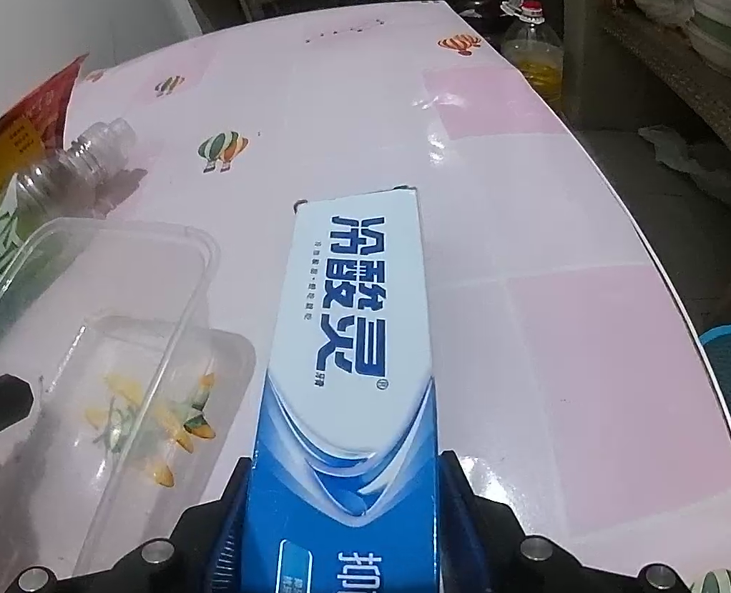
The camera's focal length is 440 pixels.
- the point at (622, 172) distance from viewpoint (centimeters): 88.9
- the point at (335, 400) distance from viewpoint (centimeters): 10.8
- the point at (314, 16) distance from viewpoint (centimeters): 45.2
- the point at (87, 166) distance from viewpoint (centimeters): 23.2
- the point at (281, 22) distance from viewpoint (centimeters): 46.3
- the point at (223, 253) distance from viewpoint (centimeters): 20.7
